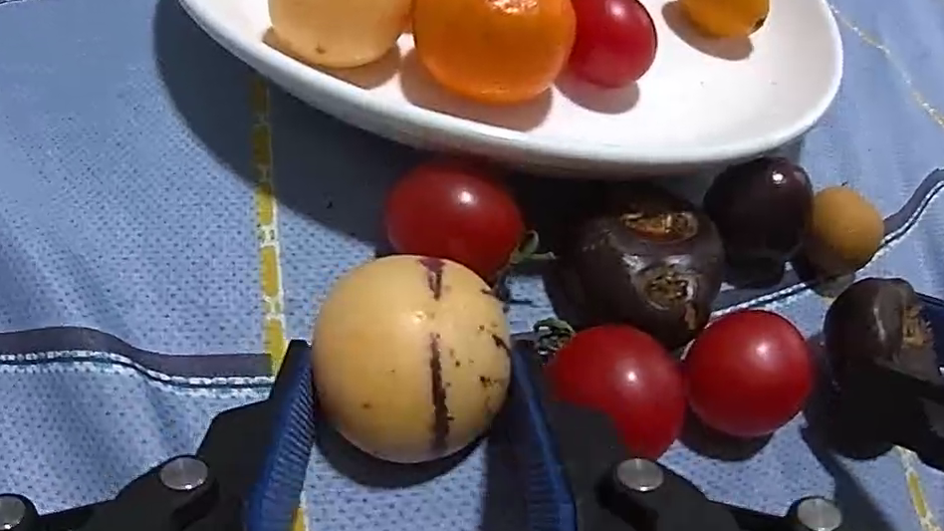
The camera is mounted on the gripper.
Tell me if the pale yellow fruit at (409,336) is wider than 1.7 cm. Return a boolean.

true

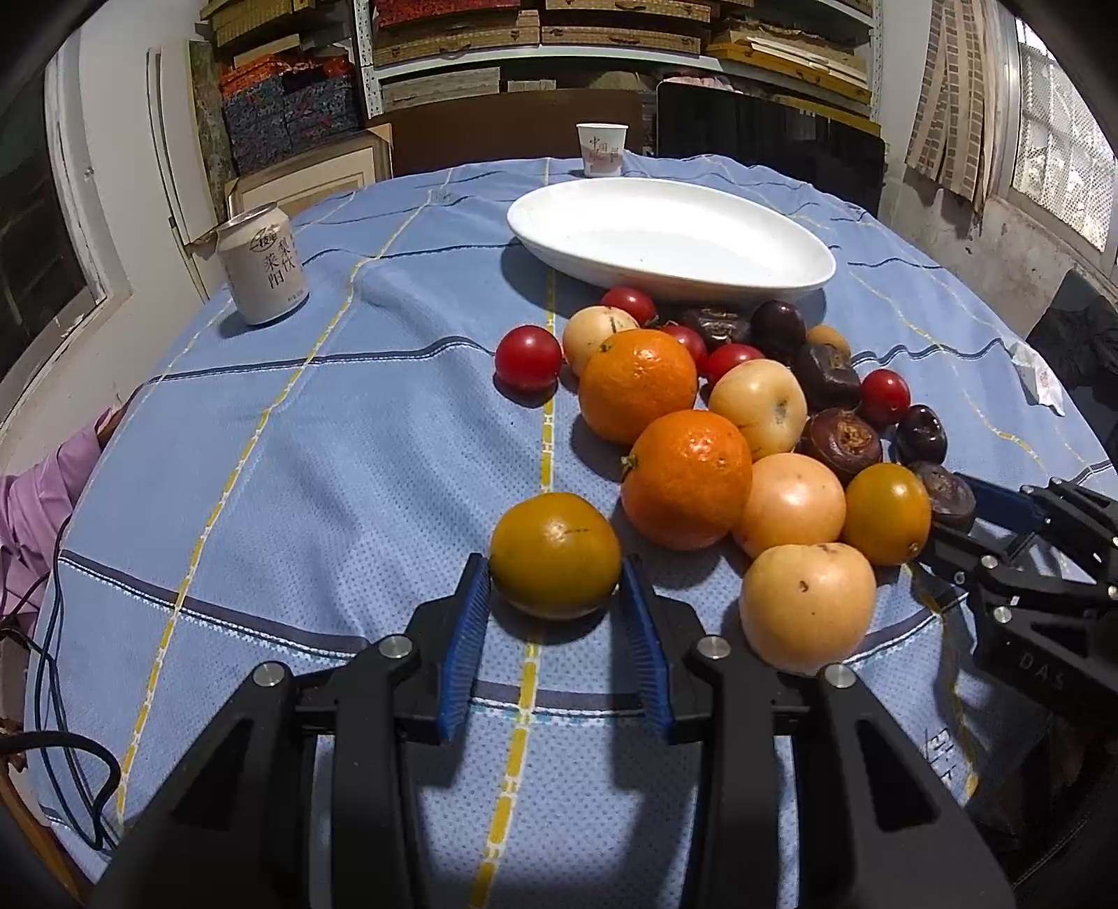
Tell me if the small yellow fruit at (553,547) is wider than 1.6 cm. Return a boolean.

true

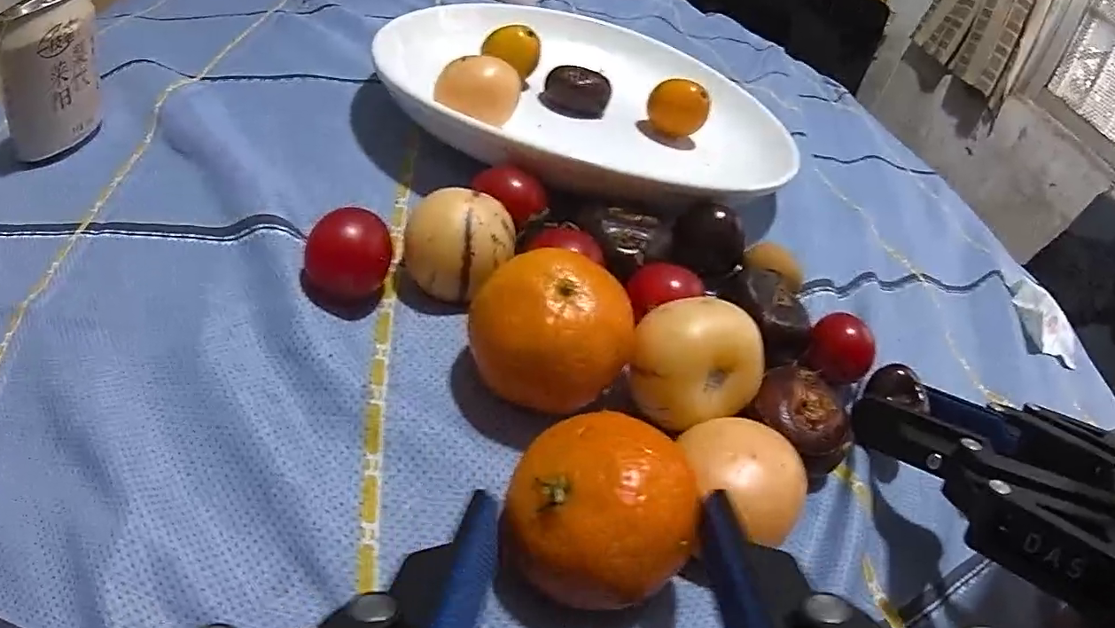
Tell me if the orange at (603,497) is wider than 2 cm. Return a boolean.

true

